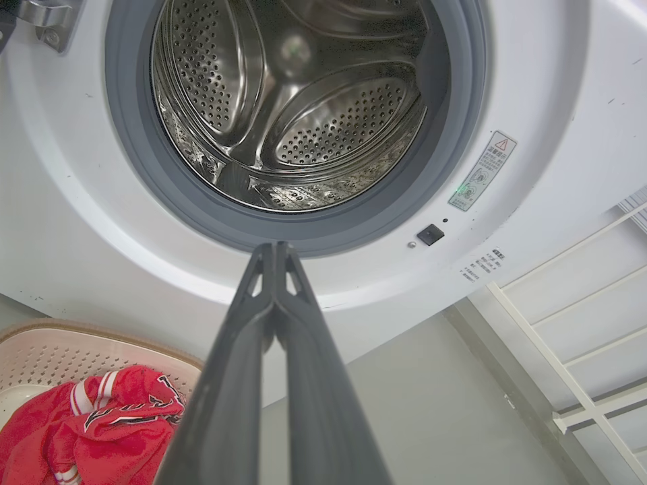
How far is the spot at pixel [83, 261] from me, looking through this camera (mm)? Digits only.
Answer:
378
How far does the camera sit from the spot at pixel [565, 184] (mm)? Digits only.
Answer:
338
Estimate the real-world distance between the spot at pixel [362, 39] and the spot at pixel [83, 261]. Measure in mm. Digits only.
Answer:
619
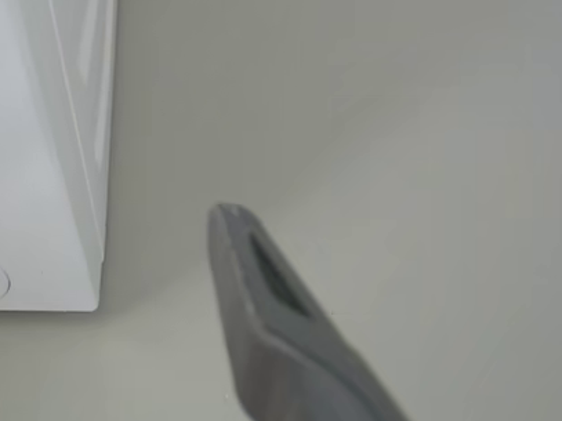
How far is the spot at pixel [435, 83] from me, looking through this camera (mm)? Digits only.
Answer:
696
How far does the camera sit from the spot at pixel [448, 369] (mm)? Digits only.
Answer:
542
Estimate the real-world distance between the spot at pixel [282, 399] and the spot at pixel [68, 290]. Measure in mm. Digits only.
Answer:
408
